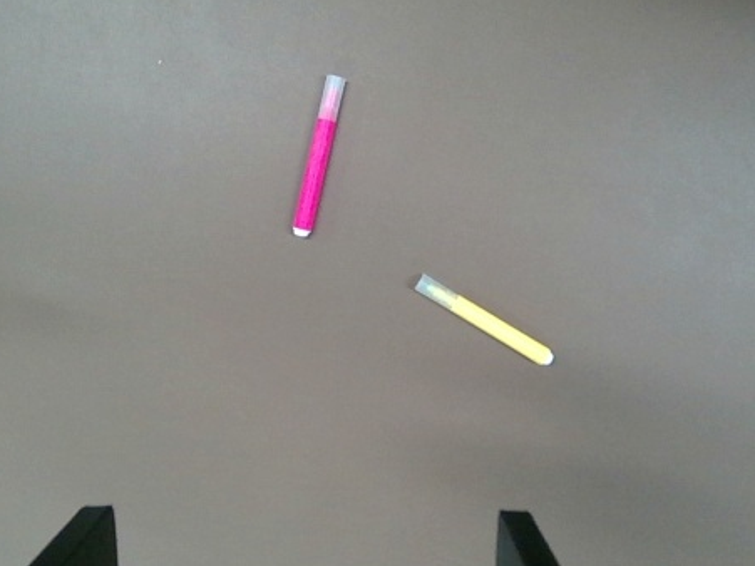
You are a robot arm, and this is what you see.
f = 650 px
### Compute the lateral displacement of the yellow pen at (437, 292) from the center of the fingertips.
Looks like 8.3 cm right.

### 20 cm forward along the gripper axis — would that still leave it short of the magenta pen at (322, 144)? Write 1 for yes and 0 for no.
1

### In the approach direction, what's the distance between the fingertips and the yellow pen at (437, 292)?
That'd be 39.1 cm.

